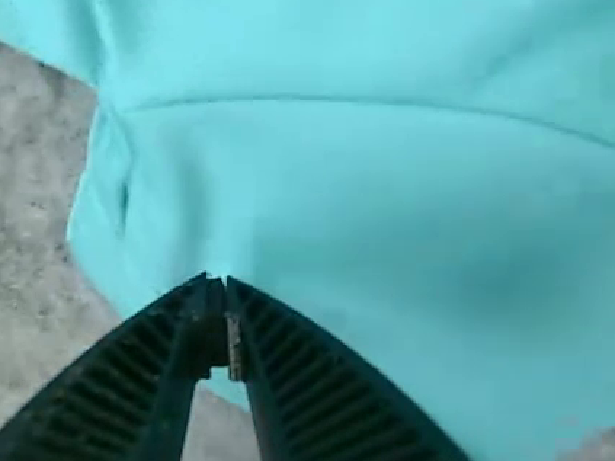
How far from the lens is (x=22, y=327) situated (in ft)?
0.479

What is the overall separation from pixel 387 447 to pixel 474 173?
61 mm

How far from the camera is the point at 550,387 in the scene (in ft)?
0.510

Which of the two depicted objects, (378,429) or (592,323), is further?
(592,323)

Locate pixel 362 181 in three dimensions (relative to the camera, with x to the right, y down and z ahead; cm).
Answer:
(1.1, -1.0, 12.9)

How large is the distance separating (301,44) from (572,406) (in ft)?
0.342

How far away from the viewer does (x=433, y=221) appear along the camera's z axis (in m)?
0.134

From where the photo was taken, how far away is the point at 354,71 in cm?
12.1

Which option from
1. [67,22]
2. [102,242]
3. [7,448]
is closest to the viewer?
[7,448]

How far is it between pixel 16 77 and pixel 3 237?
1.38 inches

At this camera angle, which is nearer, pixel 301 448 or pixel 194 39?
pixel 301 448

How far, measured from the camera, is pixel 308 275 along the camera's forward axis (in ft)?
0.452

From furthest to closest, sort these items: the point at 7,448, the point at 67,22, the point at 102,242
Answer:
the point at 102,242
the point at 67,22
the point at 7,448

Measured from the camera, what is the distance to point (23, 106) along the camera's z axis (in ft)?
0.404

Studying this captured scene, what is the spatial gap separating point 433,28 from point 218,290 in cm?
6.2

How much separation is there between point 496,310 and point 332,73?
0.206 feet

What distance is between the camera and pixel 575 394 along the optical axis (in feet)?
0.514

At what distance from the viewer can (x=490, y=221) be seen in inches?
5.32

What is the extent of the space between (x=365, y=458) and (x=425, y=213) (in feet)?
0.190

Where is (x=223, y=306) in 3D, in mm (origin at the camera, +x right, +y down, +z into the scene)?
(-16, 14, 122)

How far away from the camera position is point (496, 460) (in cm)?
16.6

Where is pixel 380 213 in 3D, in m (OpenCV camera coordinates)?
(0.014, -0.003, 0.132)

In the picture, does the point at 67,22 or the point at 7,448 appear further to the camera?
the point at 67,22
